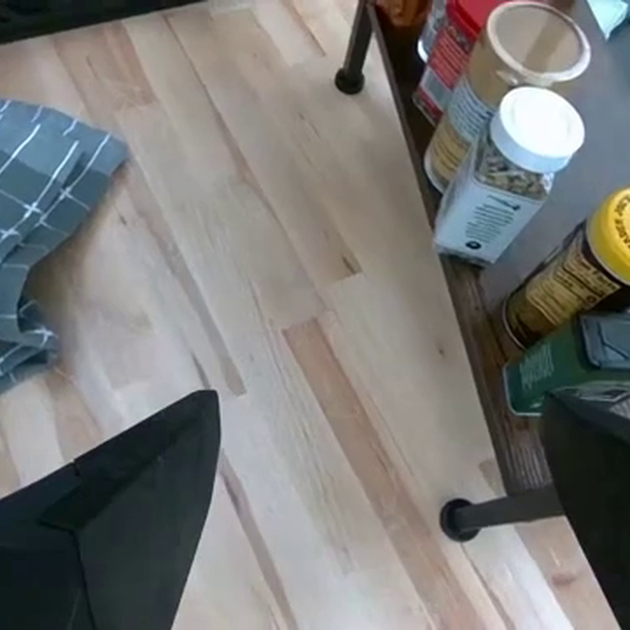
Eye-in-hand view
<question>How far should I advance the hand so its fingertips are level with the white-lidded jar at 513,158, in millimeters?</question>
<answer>Measured along the approach axis, the fingertips are short of the white-lidded jar at 513,158 by 194 mm.</answer>
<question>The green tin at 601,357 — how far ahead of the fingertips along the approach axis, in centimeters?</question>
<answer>The forward distance from the fingertips along the gripper's axis to the green tin at 601,357 is 14.0 cm.</answer>
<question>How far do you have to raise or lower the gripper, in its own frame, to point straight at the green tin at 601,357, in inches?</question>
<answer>The TCP, moving up or down in the gripper's own frame to center on the green tin at 601,357, needs to go 2.1 in down.</answer>
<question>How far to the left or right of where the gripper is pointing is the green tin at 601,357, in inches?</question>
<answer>In the left-right direction, the green tin at 601,357 is displaced from the claw by 4.4 in right.</answer>
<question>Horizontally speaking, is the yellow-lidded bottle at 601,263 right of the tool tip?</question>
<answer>yes</answer>
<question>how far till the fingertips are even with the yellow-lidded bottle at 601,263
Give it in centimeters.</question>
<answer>The remaining forward travel before the fingers are even with the yellow-lidded bottle at 601,263 is 16.1 cm.</answer>
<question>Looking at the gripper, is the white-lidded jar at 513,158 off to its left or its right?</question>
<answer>Relative to my fingers, the white-lidded jar at 513,158 is on my right.</answer>
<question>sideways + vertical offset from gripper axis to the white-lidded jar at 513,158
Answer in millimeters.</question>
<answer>The alignment correction needed for the white-lidded jar at 513,158 in the gripper's own frame is 79 mm right and 31 mm up.</answer>
